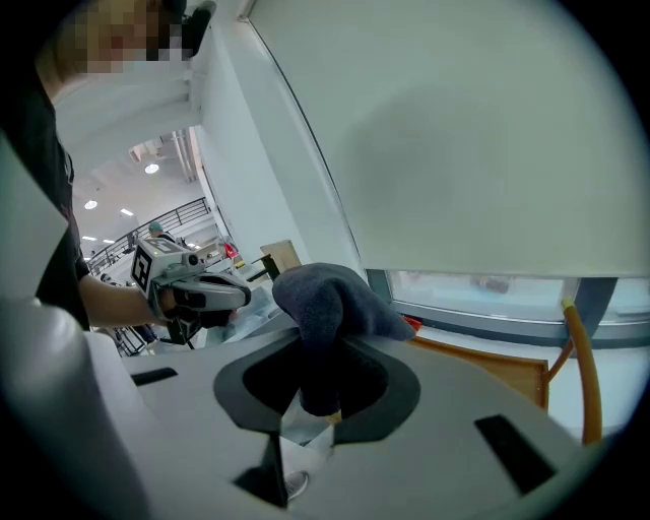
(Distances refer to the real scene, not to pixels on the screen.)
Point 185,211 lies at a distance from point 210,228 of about 143.0 cm.
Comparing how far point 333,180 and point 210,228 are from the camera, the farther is point 210,228.
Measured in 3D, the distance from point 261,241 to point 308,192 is 57.9 cm.
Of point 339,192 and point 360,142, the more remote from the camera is point 339,192.
